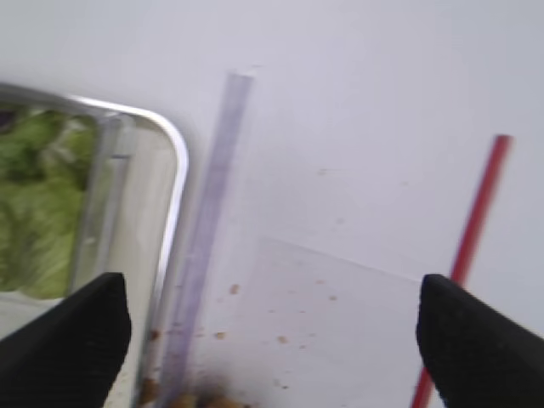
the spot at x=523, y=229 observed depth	269 millimeters.
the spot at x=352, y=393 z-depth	284 millimeters.
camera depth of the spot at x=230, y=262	270 millimeters.
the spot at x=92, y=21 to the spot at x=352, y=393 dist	290 millimeters.
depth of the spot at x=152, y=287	271 millimeters.
